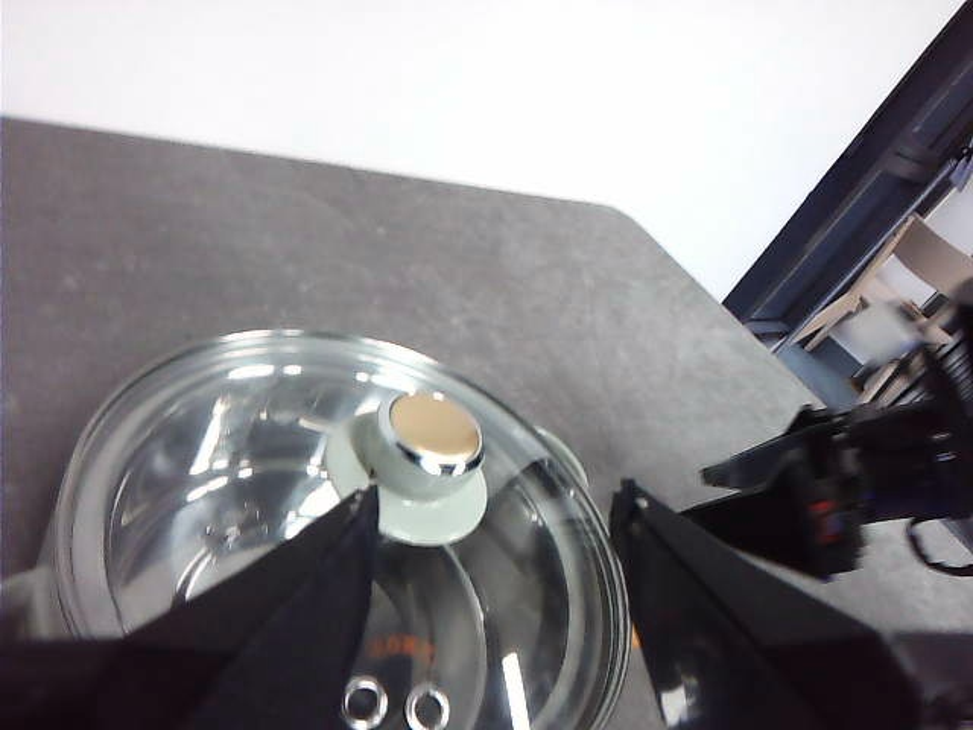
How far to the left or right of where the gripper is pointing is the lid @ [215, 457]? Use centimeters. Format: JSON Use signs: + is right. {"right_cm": -14}
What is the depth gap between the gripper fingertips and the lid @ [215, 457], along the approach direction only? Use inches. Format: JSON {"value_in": 7}
